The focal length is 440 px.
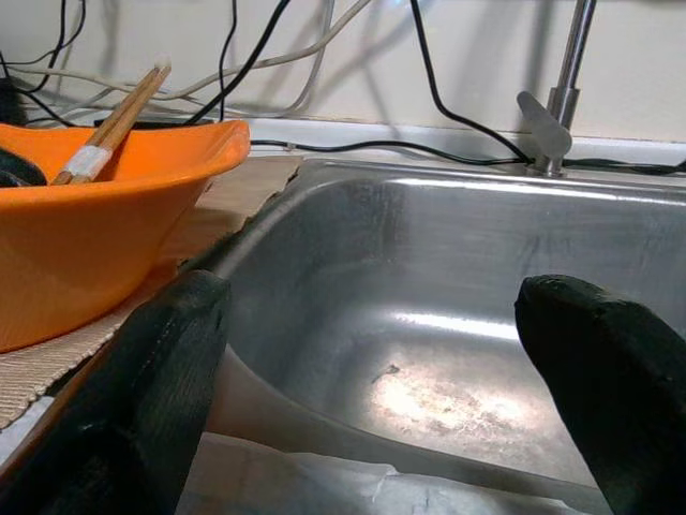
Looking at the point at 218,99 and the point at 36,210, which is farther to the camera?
the point at 218,99

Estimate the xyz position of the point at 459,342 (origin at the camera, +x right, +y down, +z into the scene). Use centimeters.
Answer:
(13.0, 10.2, 46.8)

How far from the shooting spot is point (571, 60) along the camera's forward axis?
0.420 meters

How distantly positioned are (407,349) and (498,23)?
1.236ft

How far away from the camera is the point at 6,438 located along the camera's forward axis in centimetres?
10.7

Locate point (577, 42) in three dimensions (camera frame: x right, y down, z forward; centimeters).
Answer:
(22.9, -20.1, 41.1)

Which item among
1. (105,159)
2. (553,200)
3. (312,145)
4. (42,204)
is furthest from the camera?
(312,145)

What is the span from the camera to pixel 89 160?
21.1cm

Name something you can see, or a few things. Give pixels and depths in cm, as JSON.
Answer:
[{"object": "tap", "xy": [552, 107], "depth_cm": 44.2}]

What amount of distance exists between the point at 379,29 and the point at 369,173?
18.5cm

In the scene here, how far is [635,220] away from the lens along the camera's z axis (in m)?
0.421

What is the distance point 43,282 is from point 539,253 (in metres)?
0.441

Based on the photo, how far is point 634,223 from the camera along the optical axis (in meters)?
0.422

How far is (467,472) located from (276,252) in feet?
0.757

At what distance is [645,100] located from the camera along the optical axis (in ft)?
1.569

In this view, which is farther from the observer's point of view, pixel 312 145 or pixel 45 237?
pixel 312 145

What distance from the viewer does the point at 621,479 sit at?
6.9 centimetres

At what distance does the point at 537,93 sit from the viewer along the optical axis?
0.496 m
